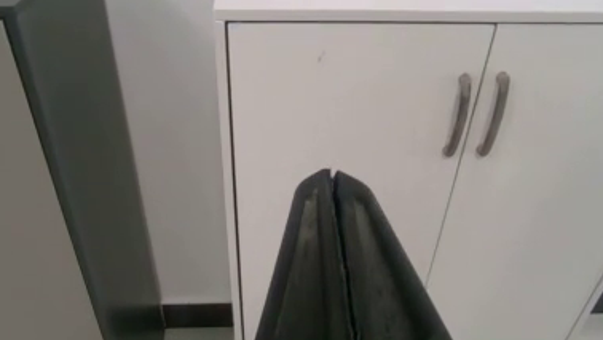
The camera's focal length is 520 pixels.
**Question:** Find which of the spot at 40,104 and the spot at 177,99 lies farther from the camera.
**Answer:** the spot at 177,99

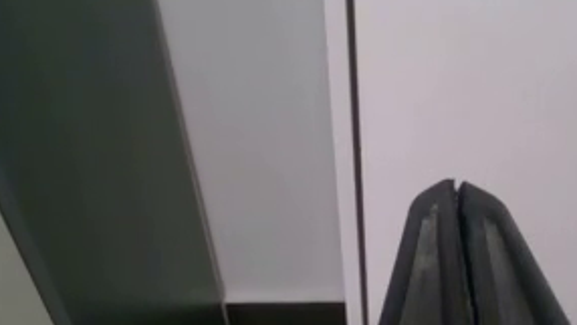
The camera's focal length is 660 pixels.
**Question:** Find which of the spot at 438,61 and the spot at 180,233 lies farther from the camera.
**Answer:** the spot at 180,233

